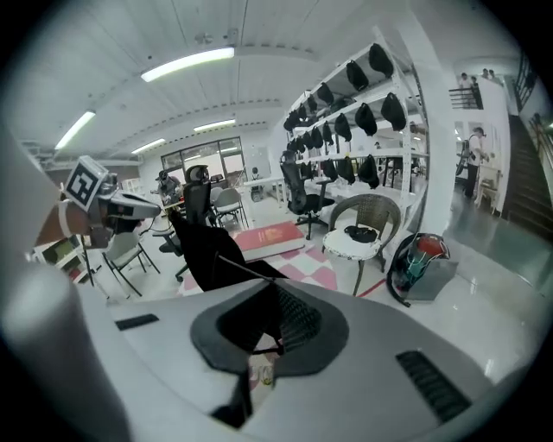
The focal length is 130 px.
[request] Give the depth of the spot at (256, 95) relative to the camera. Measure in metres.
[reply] 2.462 m.
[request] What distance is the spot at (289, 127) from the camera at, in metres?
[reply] 1.943 m.
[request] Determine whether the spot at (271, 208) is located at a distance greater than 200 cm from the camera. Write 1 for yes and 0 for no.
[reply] 1
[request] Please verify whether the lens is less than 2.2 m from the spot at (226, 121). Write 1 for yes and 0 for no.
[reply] 0
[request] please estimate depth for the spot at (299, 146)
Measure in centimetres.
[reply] 182.0 cm.
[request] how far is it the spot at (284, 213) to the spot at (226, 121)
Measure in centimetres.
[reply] 291.8 cm.
